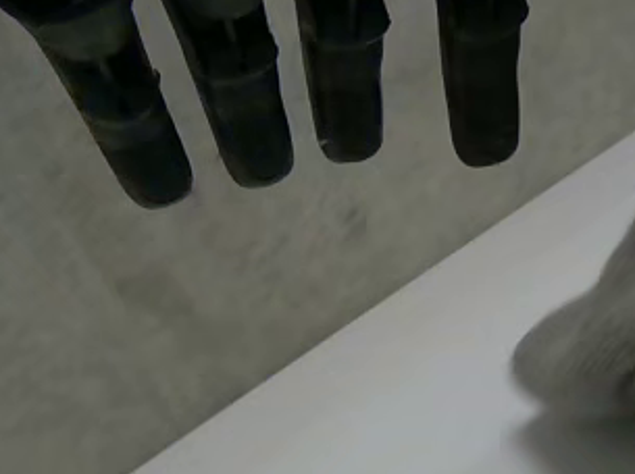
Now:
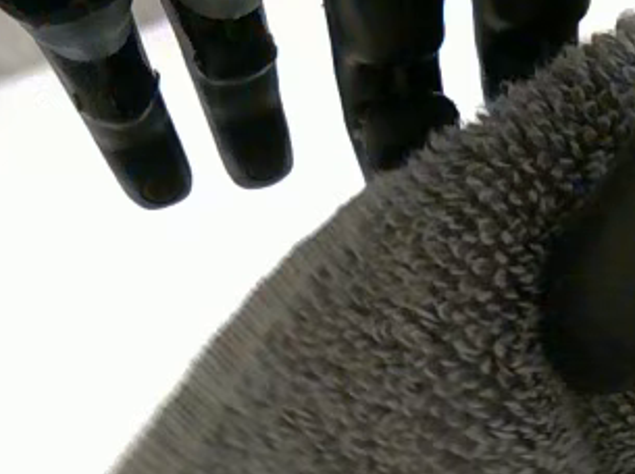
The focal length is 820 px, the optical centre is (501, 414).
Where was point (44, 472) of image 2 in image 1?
out of view
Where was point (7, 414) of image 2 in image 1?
out of view
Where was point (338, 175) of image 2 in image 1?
out of view
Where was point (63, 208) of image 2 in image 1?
out of view
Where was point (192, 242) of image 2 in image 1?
out of view
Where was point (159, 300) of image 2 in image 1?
out of view
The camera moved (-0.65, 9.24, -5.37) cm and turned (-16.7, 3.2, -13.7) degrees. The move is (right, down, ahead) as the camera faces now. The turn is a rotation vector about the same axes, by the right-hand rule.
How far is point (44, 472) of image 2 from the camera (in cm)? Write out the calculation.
In image 1: out of view, so can't triangulate
Depth by eye: about 31.0 cm
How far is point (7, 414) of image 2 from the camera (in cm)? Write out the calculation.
In image 1: out of view, so can't triangulate
Depth by eye: about 33.2 cm
